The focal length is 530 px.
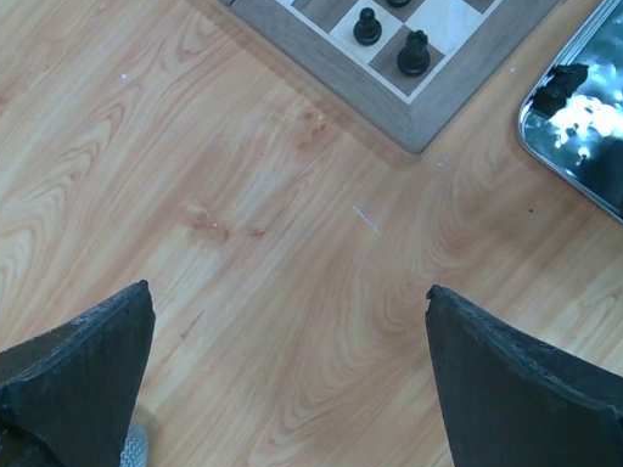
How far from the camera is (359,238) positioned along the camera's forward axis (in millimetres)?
311

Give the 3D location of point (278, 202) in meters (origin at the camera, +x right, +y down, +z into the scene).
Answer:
(-0.021, -0.019, 0.320)

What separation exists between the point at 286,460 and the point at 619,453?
26.5 centimetres

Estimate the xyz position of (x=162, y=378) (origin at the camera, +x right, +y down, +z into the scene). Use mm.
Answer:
(-91, 88, 316)

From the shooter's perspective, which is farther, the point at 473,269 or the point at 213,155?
the point at 213,155

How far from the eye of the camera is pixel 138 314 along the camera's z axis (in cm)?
13.1

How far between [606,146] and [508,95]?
60 millimetres

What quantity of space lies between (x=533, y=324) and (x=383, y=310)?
82mm

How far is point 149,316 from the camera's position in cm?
14.3

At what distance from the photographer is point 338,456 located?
29.8 centimetres

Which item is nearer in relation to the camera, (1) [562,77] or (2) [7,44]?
(1) [562,77]

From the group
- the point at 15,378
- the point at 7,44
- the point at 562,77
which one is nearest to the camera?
the point at 15,378

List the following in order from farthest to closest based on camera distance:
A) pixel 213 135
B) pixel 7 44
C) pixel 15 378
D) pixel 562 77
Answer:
pixel 7 44 → pixel 213 135 → pixel 562 77 → pixel 15 378

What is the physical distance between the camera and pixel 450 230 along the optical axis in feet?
1.002

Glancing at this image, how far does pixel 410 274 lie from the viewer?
305 mm

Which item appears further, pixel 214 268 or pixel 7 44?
pixel 7 44

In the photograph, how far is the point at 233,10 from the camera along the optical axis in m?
0.312

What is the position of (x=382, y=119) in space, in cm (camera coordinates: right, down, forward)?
(3.9, -6.3, 29.2)

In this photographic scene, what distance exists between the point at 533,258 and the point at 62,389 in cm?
26.8

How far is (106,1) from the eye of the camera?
35.1 centimetres

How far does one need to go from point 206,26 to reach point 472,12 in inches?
6.49

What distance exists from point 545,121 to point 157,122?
23.4 centimetres

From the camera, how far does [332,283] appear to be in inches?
12.22
